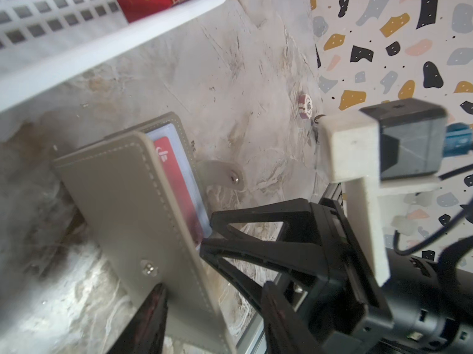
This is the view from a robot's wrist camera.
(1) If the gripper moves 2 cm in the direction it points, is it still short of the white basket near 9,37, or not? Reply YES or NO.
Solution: YES
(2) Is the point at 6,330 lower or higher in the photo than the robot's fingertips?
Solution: lower
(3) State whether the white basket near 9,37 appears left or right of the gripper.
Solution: left
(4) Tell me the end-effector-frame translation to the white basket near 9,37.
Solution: left 9.5 cm; up 9.8 cm; forward 5.1 cm
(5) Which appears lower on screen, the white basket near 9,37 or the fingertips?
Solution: the fingertips
